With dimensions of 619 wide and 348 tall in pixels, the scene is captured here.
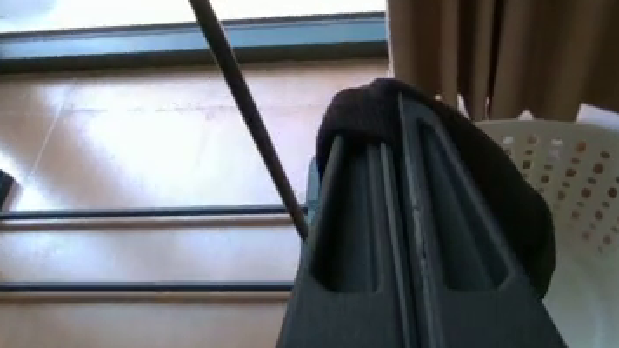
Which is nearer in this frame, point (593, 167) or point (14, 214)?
point (593, 167)

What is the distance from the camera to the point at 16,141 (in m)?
1.413

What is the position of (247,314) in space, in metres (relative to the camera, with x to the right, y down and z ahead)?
(-0.110, 0.254, 1.057)

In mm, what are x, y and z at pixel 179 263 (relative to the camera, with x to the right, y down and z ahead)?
(-251, 174, 1139)

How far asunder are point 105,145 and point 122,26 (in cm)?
35.0

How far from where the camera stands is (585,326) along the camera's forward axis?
2.977 feet

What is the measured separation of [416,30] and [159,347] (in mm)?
735

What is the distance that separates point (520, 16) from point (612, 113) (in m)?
0.402

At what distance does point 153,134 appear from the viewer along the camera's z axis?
133.8 centimetres

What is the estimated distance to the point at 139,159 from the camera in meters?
1.305

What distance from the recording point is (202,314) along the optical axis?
3.516 ft

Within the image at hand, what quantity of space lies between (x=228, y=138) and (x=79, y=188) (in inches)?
13.71

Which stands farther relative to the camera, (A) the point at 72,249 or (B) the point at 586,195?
(A) the point at 72,249

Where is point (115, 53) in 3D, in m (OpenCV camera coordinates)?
(-0.482, -0.305, 1.427)

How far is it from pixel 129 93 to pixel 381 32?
0.646 meters

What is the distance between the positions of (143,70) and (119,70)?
0.069 metres

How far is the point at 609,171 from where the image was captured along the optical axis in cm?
80.7

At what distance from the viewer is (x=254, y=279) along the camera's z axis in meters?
1.092

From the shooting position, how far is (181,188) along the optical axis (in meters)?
1.237

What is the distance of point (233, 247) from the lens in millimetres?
1135
